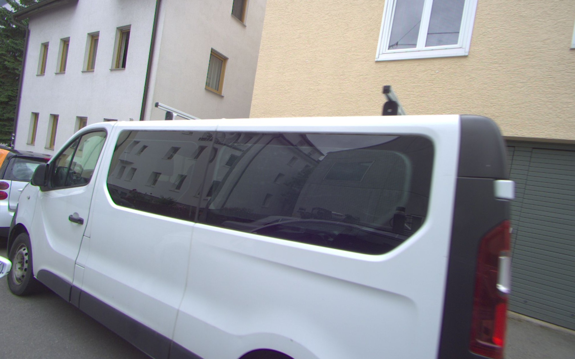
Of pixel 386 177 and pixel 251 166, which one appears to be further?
pixel 251 166

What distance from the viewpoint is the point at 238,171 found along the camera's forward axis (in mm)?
1759

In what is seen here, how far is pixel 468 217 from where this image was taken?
1081 mm

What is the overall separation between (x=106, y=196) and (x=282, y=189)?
170cm

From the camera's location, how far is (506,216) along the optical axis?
1080 mm

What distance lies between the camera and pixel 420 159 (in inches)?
50.1

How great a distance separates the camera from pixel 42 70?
12903 mm

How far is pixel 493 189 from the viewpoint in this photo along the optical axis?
1081 millimetres

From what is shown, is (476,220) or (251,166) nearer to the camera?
(476,220)

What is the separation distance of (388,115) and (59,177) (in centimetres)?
327

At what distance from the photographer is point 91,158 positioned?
2459 millimetres

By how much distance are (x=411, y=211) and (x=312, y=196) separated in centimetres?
46

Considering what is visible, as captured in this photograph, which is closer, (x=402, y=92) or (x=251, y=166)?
(x=402, y=92)

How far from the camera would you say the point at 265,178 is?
66.7 inches

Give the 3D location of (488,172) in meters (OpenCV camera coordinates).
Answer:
(0.76, -0.06, 1.12)

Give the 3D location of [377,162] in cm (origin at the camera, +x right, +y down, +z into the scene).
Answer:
(40, -11, 133)

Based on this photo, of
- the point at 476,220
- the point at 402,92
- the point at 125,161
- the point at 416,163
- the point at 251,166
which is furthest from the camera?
the point at 125,161

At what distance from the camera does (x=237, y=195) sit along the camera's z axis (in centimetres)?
169

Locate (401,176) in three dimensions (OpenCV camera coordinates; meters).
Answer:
(0.49, -0.05, 1.28)

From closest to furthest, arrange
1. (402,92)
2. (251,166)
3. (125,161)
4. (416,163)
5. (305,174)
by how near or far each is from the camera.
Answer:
1. (416,163)
2. (402,92)
3. (305,174)
4. (251,166)
5. (125,161)

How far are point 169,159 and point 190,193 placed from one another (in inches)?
14.1

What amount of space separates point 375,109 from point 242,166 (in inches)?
32.1

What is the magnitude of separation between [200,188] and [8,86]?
23514 millimetres
